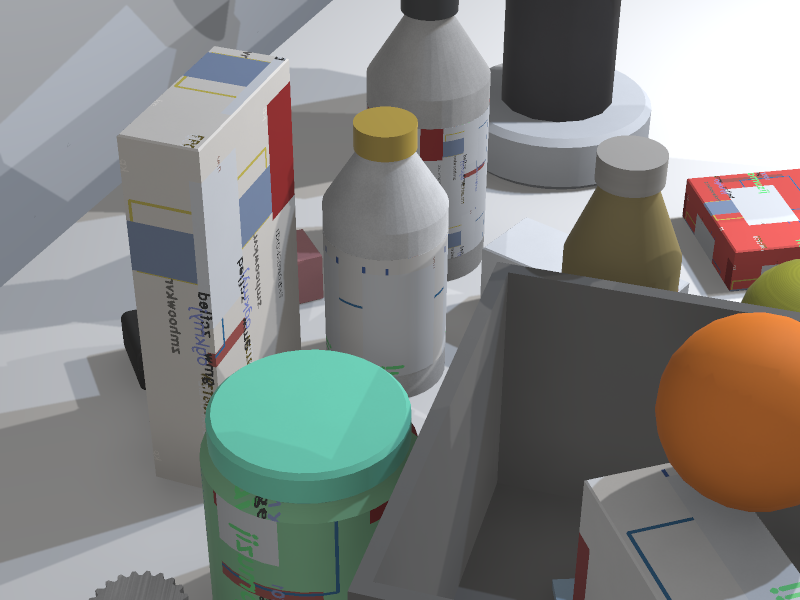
further back: the bottle @ (387, 253) or pixel (621, 586) - the bottle @ (387, 253)
the jar @ (299, 472) distance from lens - 55 cm
foreground pick, pixel (144, 49) vs the box @ (210, 239) - the box @ (210, 239)
estimated depth of pixel (676, 279) - 66 cm
pixel (352, 265)/pixel (271, 427) closer to camera - pixel (271, 427)
